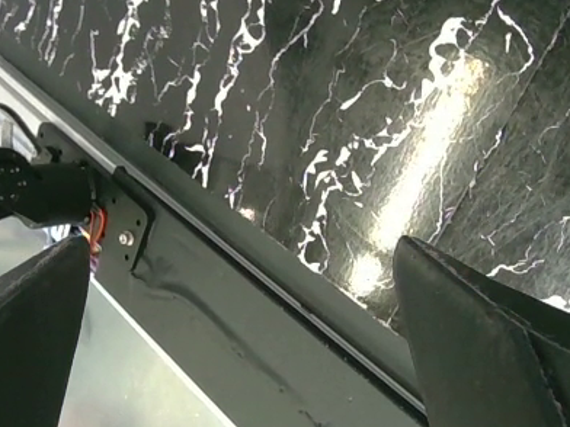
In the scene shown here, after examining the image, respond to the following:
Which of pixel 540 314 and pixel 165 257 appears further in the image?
pixel 165 257

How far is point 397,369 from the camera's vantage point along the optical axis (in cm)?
40.9

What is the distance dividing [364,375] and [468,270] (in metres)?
0.317

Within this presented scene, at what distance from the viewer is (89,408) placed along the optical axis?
622 mm

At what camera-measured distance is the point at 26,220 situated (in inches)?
19.56

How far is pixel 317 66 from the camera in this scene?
0.410 m

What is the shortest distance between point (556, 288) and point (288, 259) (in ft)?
0.622

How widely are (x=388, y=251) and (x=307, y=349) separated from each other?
0.347 feet

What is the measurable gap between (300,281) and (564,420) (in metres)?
0.374

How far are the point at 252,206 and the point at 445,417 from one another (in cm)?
35.2

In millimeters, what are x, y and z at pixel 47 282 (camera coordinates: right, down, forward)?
(-49, 14, 115)

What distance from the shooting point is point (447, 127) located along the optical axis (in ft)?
1.189

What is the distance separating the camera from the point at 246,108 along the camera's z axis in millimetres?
453

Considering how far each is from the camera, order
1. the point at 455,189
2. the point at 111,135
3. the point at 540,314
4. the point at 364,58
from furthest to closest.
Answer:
the point at 111,135
the point at 364,58
the point at 455,189
the point at 540,314

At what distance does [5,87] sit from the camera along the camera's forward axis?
26.04 inches

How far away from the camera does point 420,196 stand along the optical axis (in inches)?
14.88

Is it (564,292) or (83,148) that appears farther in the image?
(83,148)

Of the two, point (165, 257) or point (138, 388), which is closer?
point (165, 257)

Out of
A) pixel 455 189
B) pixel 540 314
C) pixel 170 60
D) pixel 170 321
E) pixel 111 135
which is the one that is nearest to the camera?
pixel 540 314

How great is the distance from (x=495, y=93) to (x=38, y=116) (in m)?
0.495

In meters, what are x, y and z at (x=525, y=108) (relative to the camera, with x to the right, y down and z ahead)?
(0.139, -0.061, 0.335)

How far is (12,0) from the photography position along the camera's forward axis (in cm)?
63.5

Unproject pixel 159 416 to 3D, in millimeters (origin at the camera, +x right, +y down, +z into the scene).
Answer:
(-121, 195, 553)
